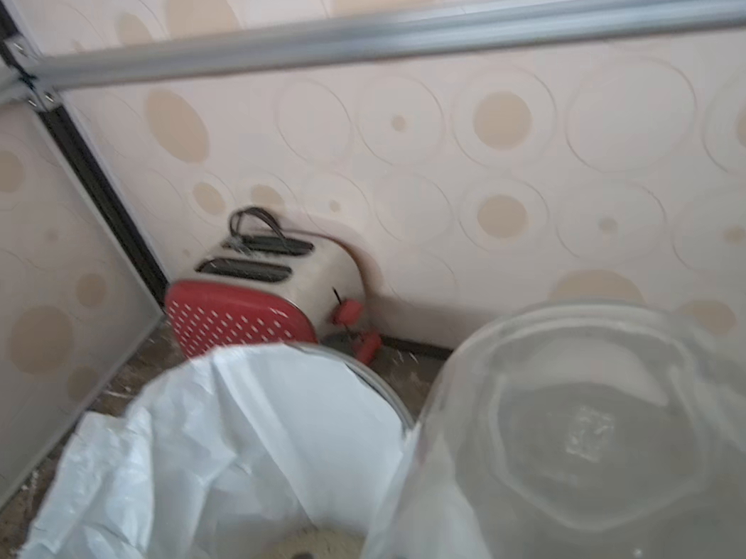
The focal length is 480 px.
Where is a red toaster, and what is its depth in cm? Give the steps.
Pixel: (274, 286)
Edge pixels: (174, 281), (363, 286)
Size in pixels = sqrt((363 - 174)^2 + (286 - 281)^2) = 189 px
Physical size: about 25.6 cm
Depth = focal length * physical size / size in pixels = 480 * 25.6 / 189 = 65.0 cm
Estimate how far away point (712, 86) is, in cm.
39.7
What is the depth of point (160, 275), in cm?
94.8
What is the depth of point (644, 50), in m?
0.400
